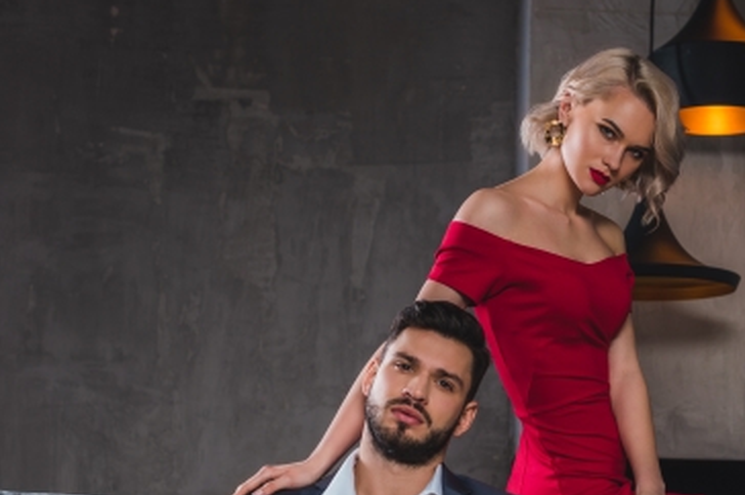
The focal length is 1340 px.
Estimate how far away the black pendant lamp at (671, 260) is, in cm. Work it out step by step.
Edges: (634, 205), (734, 291)
Actual size ~ 38.8 cm
Size in pixels = sqrt((734 - 634)**2 + (291 - 205)**2) = 132 px
Distance = focal length * actual size / size in pixels = 1340 * 38.8 / 132 = 393.9 cm
